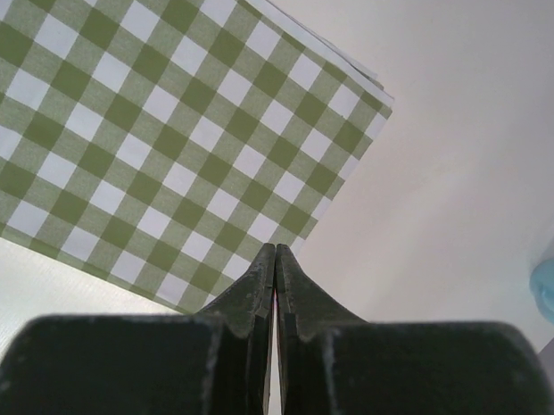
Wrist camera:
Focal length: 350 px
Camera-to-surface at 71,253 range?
Around 332 mm.
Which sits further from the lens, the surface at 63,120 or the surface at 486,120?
The surface at 486,120.
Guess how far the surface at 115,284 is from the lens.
Around 346 mm.
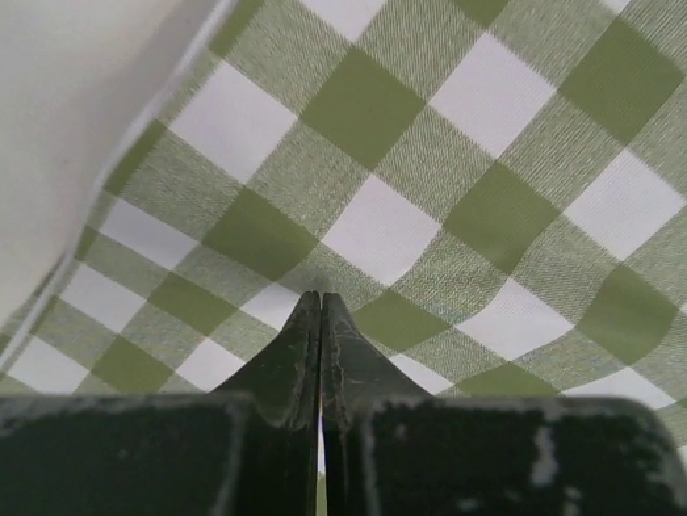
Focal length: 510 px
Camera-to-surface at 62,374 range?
Around 203 mm.
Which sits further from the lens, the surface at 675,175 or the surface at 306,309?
The surface at 675,175.
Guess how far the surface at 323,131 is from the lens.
Around 152 mm.
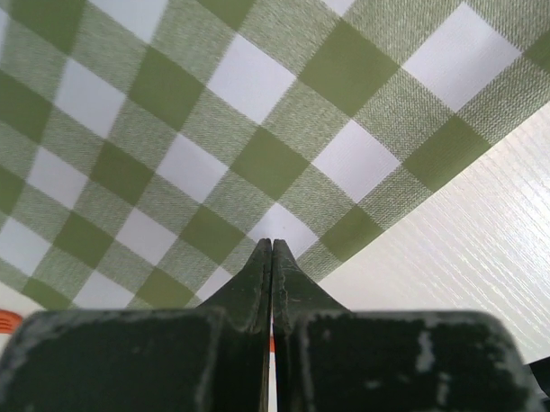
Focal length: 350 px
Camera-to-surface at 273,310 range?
Around 80 mm.
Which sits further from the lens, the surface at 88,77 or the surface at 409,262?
The surface at 409,262.
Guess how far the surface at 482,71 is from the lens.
Around 114 mm.
